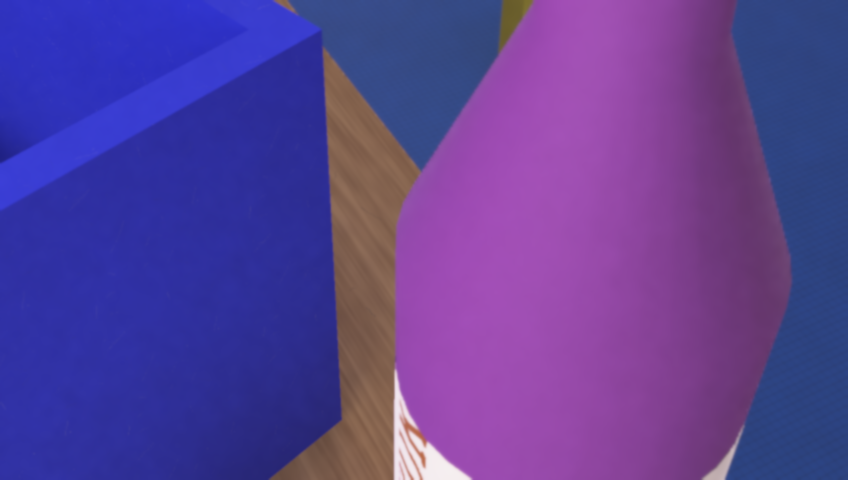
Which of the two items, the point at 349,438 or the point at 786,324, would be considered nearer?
the point at 349,438

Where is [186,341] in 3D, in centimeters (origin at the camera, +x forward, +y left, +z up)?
(32.4, 6.7, -2.9)

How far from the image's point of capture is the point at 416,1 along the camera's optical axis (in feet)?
6.281

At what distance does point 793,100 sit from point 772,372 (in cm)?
54.3

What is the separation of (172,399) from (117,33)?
11.3 cm

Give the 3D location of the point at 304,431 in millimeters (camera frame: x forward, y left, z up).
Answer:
(403, 42, -67)

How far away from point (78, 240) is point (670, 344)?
14.6cm

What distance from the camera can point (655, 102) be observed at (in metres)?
0.178

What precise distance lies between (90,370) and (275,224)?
65 mm

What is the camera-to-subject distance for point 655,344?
0.194 m

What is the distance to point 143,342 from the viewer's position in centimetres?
31.0

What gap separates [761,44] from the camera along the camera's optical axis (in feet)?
6.061

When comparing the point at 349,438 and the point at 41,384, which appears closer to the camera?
the point at 41,384

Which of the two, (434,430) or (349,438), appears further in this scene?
(349,438)

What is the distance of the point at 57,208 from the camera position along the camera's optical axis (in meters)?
0.262

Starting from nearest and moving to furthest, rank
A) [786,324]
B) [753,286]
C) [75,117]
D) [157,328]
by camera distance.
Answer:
1. [753,286]
2. [157,328]
3. [75,117]
4. [786,324]

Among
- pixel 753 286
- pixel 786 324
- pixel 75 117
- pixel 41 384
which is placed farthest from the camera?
pixel 786 324

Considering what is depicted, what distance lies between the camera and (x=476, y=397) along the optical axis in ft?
0.685

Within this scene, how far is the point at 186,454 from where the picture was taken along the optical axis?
354 mm

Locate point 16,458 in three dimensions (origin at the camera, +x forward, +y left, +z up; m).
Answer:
(0.295, 0.104, -0.056)

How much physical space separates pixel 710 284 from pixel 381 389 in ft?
0.820

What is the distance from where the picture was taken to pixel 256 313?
34.3 centimetres

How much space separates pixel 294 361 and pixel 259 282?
47 millimetres
